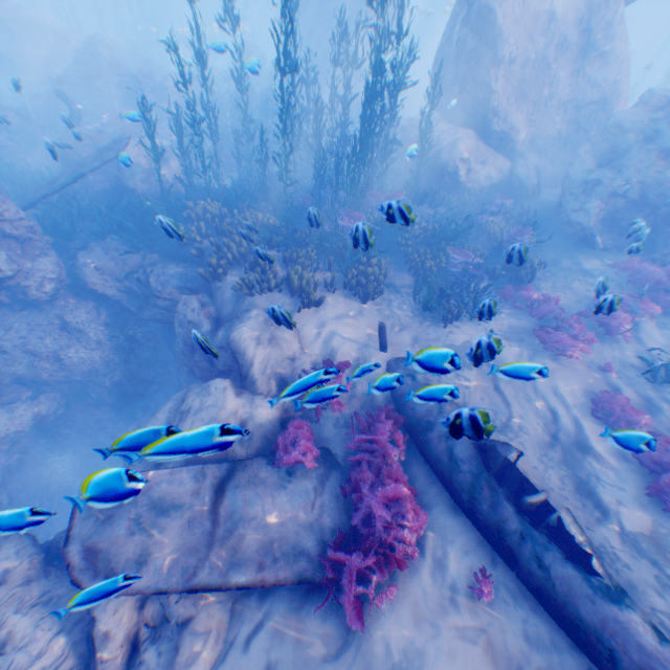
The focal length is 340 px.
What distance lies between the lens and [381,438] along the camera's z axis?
6.40 meters

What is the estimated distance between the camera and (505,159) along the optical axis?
15.9 metres

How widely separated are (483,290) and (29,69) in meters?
36.7

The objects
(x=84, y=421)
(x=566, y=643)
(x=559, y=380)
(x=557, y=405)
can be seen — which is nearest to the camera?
(x=566, y=643)

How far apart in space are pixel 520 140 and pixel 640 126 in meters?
4.24

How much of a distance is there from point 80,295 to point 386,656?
42.6 ft

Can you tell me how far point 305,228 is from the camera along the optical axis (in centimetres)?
1173

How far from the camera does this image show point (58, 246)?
38.2 feet

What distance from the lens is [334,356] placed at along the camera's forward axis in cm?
867

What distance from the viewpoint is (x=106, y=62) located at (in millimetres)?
21859

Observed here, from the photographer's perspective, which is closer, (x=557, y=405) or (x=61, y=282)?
(x=557, y=405)

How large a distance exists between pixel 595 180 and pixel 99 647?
19.3m

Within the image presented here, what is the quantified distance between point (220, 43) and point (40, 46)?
27.0 meters

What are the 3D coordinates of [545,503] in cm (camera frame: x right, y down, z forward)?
(357, 284, 567)

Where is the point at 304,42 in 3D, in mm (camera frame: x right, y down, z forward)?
(-2812, -26640, 30500)

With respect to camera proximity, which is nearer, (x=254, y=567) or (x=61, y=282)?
(x=254, y=567)

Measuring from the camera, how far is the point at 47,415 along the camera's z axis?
37.8ft

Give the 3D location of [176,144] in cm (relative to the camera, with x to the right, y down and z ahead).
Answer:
(-906, -1086, 1914)

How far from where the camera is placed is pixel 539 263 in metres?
11.9

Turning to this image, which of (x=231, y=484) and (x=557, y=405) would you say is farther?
(x=557, y=405)

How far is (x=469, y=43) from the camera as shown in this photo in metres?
13.9

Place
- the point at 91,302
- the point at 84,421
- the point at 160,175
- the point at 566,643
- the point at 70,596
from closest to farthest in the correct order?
the point at 566,643, the point at 70,596, the point at 91,302, the point at 160,175, the point at 84,421

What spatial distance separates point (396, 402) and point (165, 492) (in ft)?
16.2
